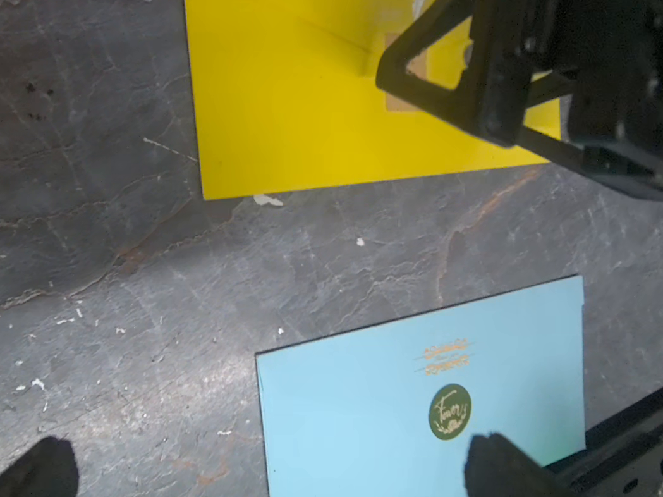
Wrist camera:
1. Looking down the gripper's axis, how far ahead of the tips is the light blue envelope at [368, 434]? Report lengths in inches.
3.4 inches
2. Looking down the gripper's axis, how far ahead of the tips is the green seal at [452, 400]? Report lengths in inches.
4.2 inches
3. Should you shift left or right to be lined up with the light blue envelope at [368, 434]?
right
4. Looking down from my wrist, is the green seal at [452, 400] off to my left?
no
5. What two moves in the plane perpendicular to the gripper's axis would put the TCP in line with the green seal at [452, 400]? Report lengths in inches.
4.1 inches to the right and 4.3 inches down
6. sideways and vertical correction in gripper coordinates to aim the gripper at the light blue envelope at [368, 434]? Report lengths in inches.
2.1 inches to the right and 4.3 inches down
